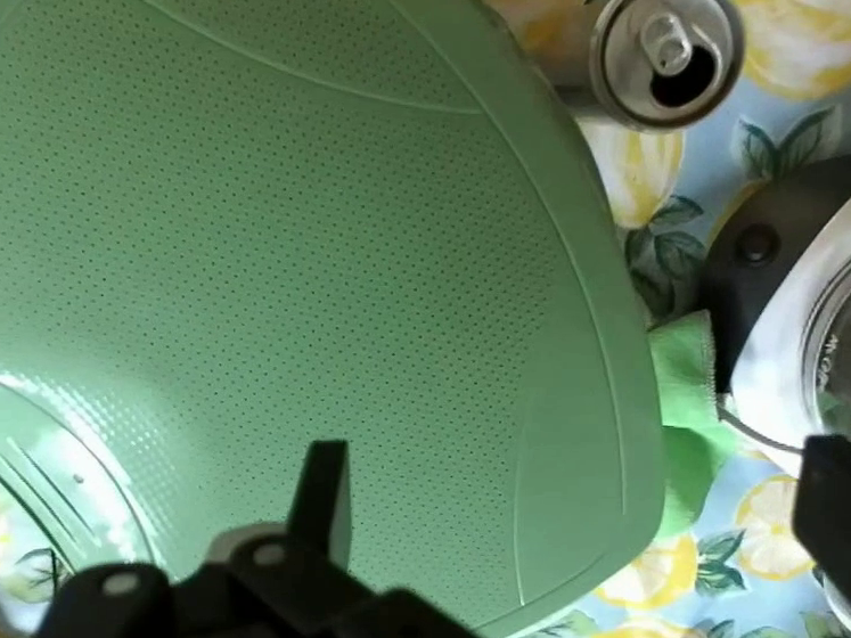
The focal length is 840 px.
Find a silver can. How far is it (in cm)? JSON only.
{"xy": [670, 18], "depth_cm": 31.3}
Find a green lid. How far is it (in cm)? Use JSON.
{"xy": [279, 247], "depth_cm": 23.5}
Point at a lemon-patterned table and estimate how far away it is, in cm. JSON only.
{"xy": [768, 525], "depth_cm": 52.5}
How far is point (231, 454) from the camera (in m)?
0.259
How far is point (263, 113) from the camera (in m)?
0.224
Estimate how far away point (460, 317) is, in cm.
24.2
